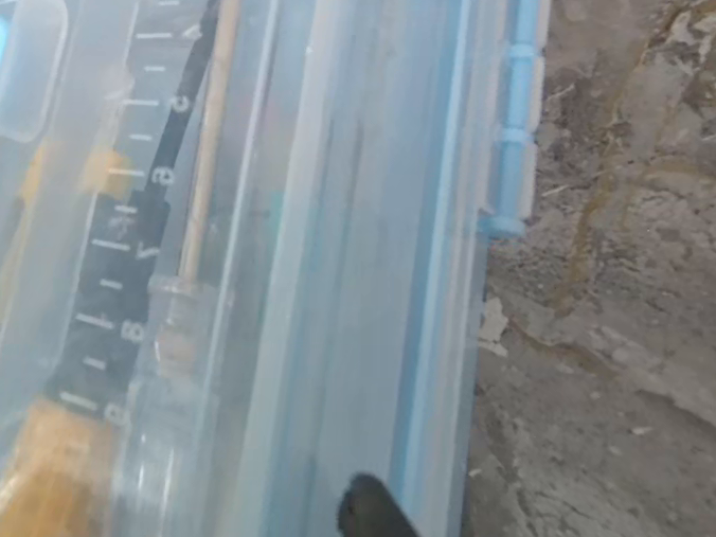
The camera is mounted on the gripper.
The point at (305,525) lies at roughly 11.6 cm from the camera.
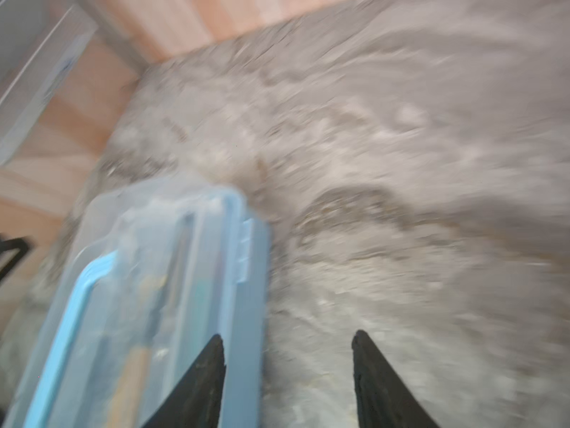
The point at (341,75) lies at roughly 31.8 cm from the camera.
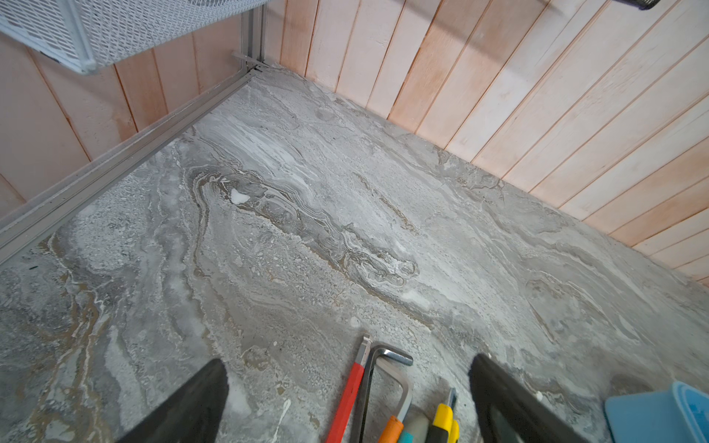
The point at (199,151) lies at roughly 30.3 cm from the camera.
